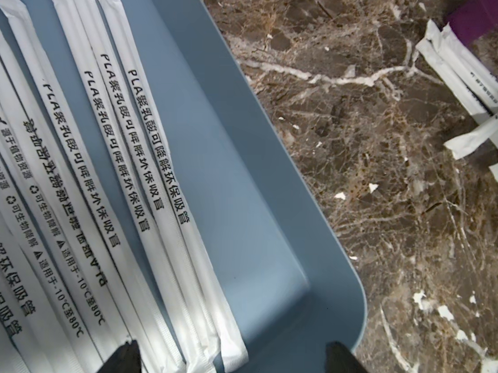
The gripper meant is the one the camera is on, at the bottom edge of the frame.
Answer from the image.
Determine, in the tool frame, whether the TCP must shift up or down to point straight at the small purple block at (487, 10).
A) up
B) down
A)

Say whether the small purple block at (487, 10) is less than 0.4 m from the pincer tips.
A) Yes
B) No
A)

